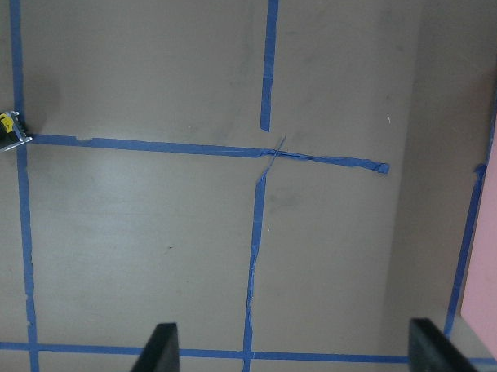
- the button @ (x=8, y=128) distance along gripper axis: 7.5 in.
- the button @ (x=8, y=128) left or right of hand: Left.
